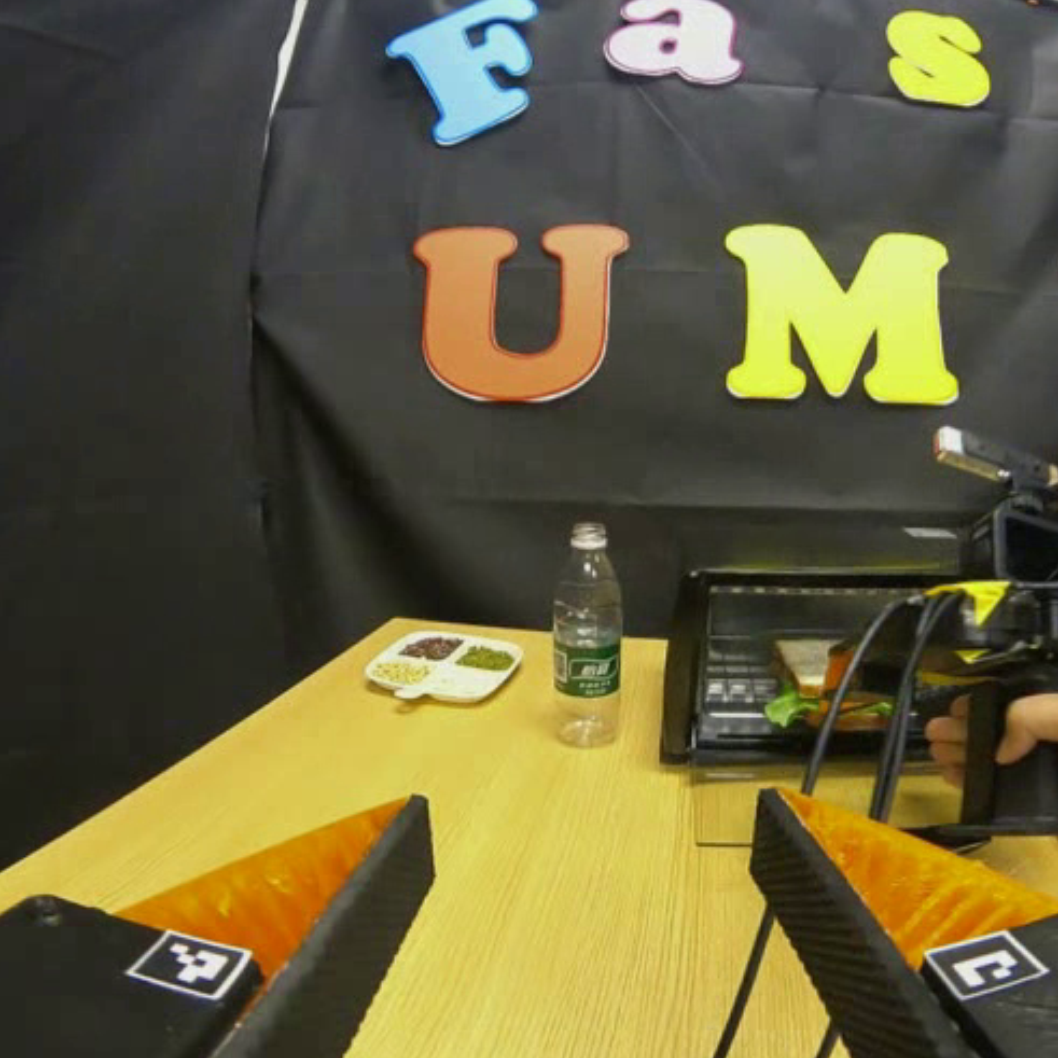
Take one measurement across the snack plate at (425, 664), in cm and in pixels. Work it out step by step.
True span: about 16.0 cm
Edge pixels: (369, 662), (514, 668)
Span in the image = sqrt((514 - 369)^2 + (668 - 662)^2) = 145 px
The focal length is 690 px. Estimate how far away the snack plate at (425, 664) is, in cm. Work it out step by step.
Depth = focal length * true span / span in the image = 690 * 16.0 / 145 = 76.1 cm
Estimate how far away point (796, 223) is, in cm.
89.6
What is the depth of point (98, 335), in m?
0.646
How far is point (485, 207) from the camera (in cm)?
91.1
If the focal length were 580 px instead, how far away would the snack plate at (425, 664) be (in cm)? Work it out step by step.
Depth = focal length * true span / span in the image = 580 * 16.0 / 145 = 64.0 cm
